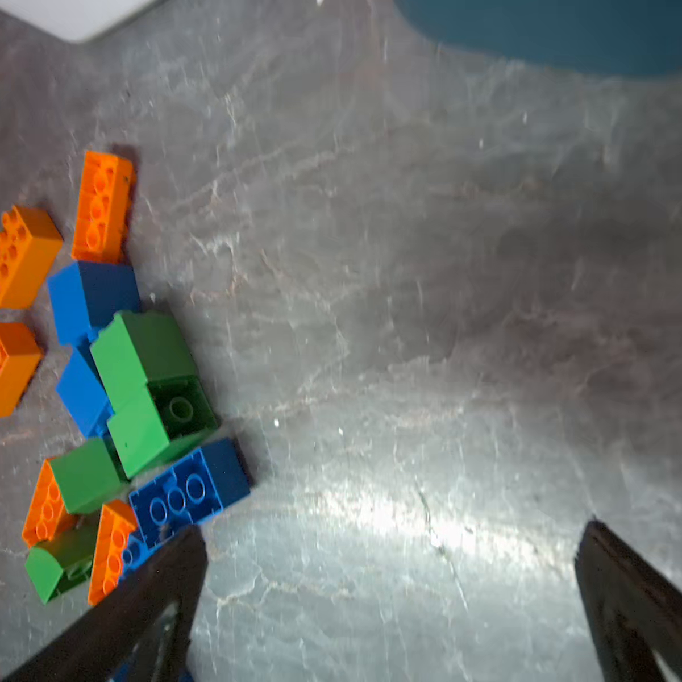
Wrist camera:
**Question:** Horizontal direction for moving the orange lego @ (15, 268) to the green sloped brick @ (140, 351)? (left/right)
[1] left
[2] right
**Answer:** 2

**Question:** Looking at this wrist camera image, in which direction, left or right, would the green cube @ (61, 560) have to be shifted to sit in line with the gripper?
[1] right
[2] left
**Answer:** 1

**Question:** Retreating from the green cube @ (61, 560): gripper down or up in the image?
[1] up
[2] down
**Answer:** 1

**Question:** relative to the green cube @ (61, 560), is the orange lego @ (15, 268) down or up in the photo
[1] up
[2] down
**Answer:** 1

